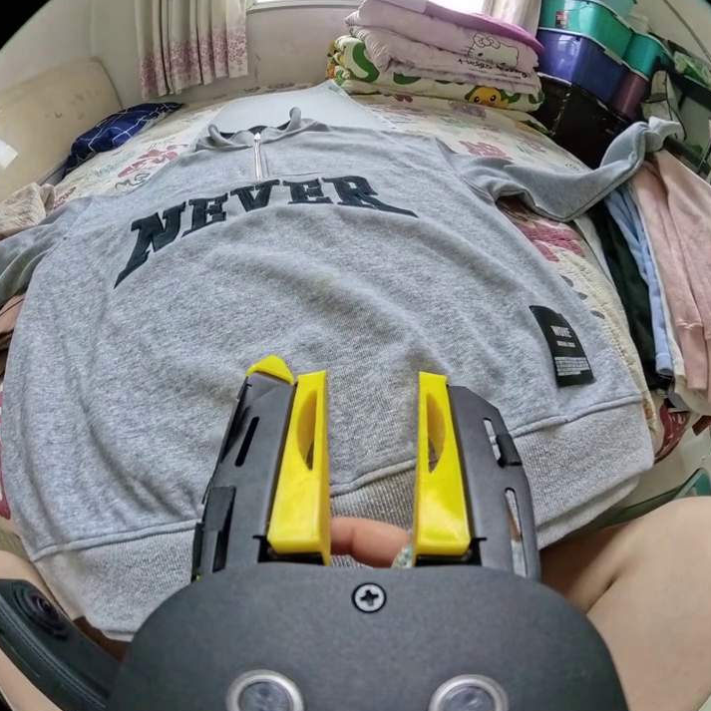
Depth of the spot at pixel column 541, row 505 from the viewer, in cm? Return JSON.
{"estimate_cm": 16.5}
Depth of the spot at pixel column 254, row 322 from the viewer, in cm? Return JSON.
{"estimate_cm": 25.3}
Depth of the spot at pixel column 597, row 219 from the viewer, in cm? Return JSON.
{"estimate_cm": 39.3}
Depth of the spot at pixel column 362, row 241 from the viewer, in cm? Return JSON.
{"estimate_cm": 32.1}
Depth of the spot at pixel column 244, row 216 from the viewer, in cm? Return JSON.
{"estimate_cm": 33.8}
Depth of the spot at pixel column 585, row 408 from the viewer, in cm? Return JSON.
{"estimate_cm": 21.0}
